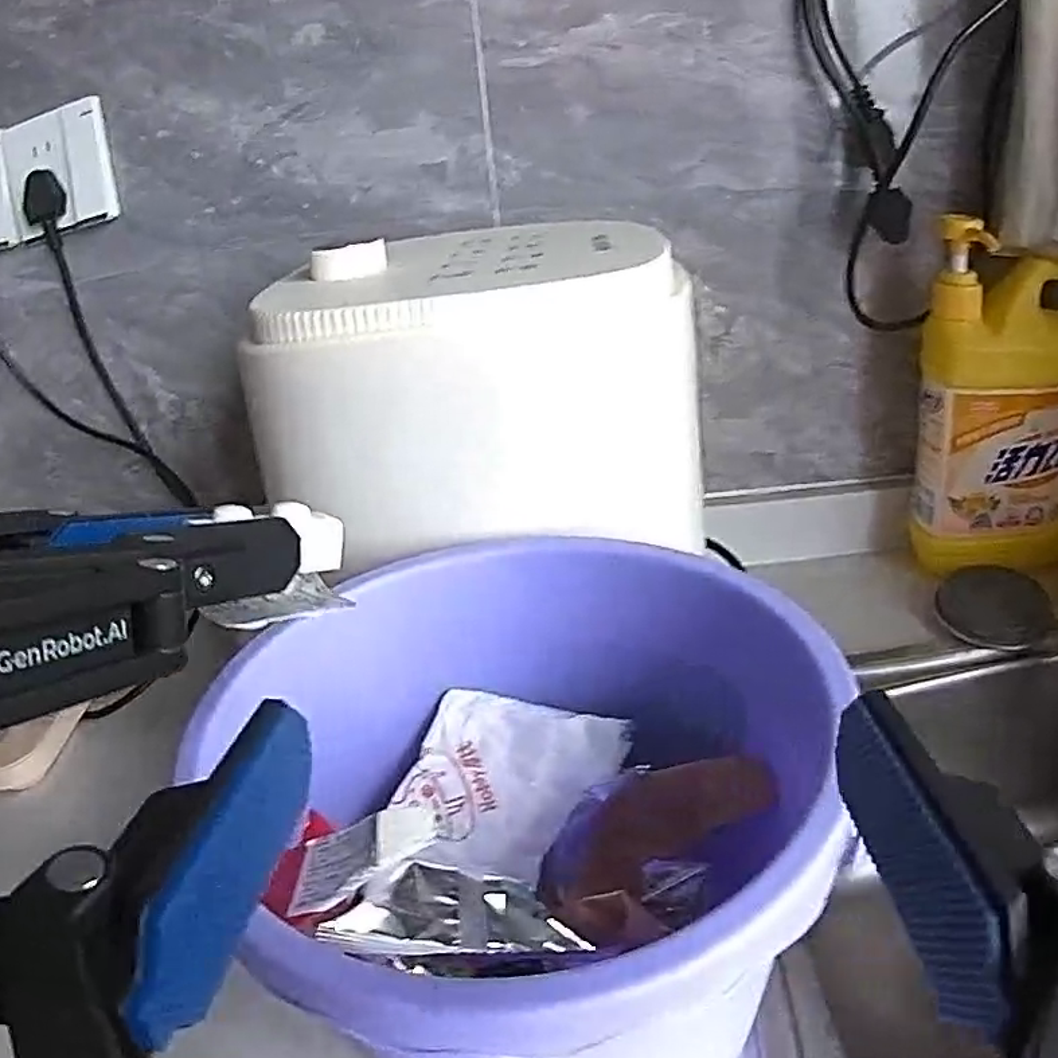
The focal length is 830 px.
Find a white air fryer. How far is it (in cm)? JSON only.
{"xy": [499, 381], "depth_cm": 30.2}
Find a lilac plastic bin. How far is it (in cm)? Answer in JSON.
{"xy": [686, 648], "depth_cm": 29.1}
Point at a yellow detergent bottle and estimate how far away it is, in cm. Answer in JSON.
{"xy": [1014, 375], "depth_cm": 46.0}
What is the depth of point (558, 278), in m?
0.306
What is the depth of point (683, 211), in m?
0.500
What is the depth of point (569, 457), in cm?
31.6
